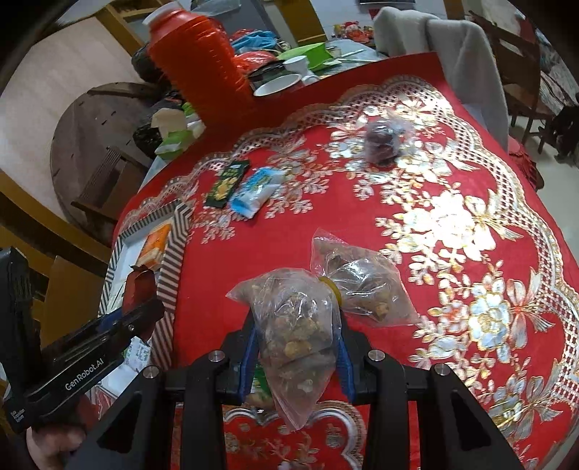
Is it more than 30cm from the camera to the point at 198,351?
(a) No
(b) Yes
a
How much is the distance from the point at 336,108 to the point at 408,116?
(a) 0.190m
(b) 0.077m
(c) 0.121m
c
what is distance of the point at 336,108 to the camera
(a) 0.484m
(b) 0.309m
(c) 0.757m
b
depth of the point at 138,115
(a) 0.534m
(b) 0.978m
b
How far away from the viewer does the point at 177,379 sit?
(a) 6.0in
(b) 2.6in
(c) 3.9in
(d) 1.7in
b
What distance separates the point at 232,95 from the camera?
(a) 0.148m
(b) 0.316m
b
